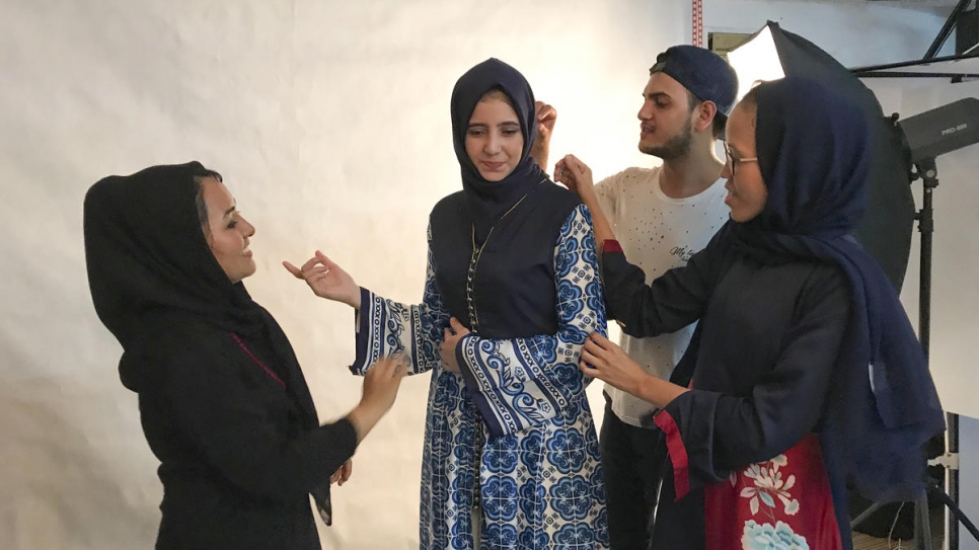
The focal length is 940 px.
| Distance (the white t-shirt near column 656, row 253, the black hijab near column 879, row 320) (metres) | 0.62 |
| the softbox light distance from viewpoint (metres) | 2.24 |
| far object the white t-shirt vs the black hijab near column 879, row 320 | white t-shirt |
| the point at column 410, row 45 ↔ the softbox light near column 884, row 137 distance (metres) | 1.30 |
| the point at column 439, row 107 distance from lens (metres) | 2.76 |
